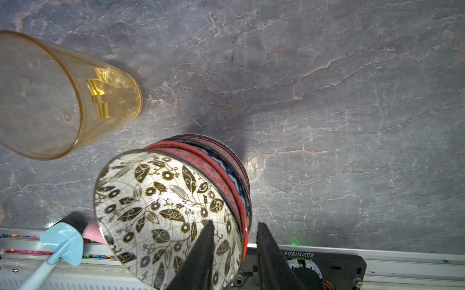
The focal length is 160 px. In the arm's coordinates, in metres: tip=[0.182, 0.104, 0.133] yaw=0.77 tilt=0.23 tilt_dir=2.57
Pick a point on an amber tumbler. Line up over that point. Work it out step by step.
Amber tumbler: at (92, 97)
Spot straight below the gripper: (233, 226)
Gap right in the image: about -0.108 m
Gap up in the image: about 0.071 m
Image right, in the arm's axes = (cos(yaw), sin(yaw)) = (cos(0.77), sin(0.77)) = (0.718, 0.696)
Image up, in the arm's axes = (-sin(yaw), cos(yaw)) = (-0.696, 0.718)
Move = gap right * image right + gap up * image up = -0.108 * (0.718, 0.696) + 0.071 * (-0.696, 0.718) = (-0.127, -0.024) m
New position = tip + move = (0.182, 0.104) + (-0.127, -0.024) = (0.055, 0.080) m
Length of the move = sqrt((-0.127)^2 + (-0.024)^2) = 0.129 m
Lined up already (within 0.02 m)? 0.129 >= 0.02, so no
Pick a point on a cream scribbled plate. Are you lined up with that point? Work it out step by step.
Cream scribbled plate: at (157, 199)
Spot straight below the gripper: (233, 226)
Gap right in the image: about -0.078 m
Gap up in the image: about -0.022 m, ignoring height (the point only appears above the landing spot because of the viewpoint)
Image right, in the arm's axes = (cos(yaw), sin(yaw)) = (cos(0.77), sin(0.77)) = (0.718, 0.696)
Image up, in the arm's axes = (-sin(yaw), cos(yaw)) = (-0.696, 0.718)
Move = gap right * image right + gap up * image up = -0.078 * (0.718, 0.696) + (-0.022) * (-0.696, 0.718) = (-0.041, -0.070) m
New position = tip + move = (0.182, 0.104) + (-0.041, -0.070) = (0.141, 0.034) m
Length of the move = sqrt((-0.041)^2 + (-0.070)^2) = 0.081 m
Lined up (within 0.02 m)? 0.081 >= 0.02, so no
